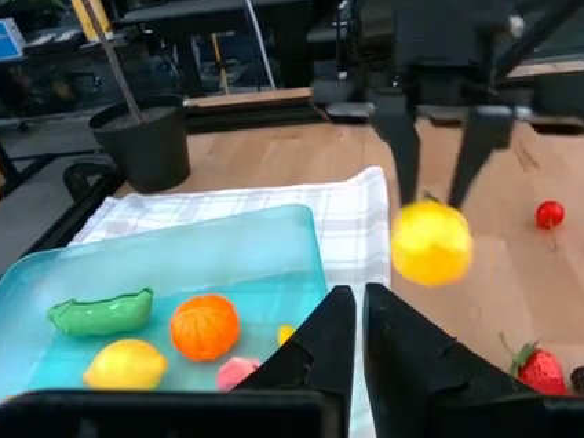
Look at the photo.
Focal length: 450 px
Q: Is it more than 1 m from the camera to the spot at pixel (189,51)? (yes/no)
A: Yes
Q: Tell me how far into the scene the spot at pixel (145,157) sits, measured from the camera. Roughly is fine.
A: About 0.57 m
Q: Is the spot at pixel (248,317) in excess of 0.9 m from the lens? (yes/no)
A: No
Q: The spot at pixel (248,317) to the spot at pixel (412,422), how far? Roughly is fine.
A: About 0.32 m
Q: Which has the larger distance to the camera, the spot at pixel (412,422) or the spot at pixel (84,108)?
A: The spot at pixel (84,108)
Q: camera distance: the spot at pixel (84,92) less than the spot at pixel (522,317)? (yes/no)
A: No
Q: Estimate the true distance between the spot at pixel (84,108) and the spot at pixel (145,157). Roughly is fine.
A: About 3.48 m
